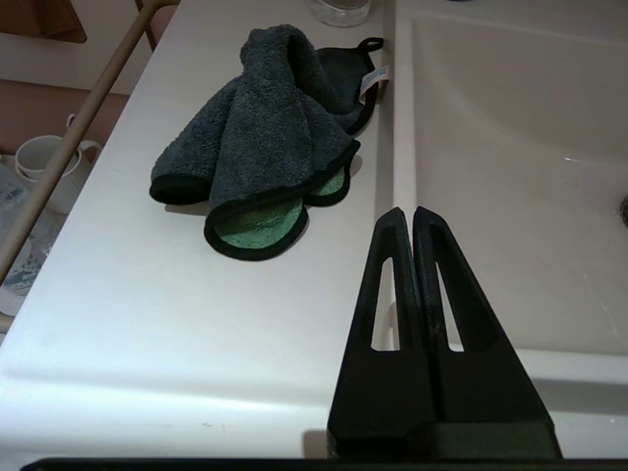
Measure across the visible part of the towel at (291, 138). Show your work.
True span: about 11.9 cm
Endpoints: (221, 87), (350, 182)
Span in the image = sqrt((350 - 221)^2 + (182 - 87)^2) = 160 px
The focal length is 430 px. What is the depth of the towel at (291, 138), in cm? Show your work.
Depth = focal length * true span / span in the image = 430 * 11.9 / 160 = 32.0 cm
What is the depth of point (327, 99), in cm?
35.4
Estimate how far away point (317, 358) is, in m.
0.275
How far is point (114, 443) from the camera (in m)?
0.239
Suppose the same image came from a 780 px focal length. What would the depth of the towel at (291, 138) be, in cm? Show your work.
Depth = focal length * true span / span in the image = 780 * 11.9 / 160 = 58.0 cm
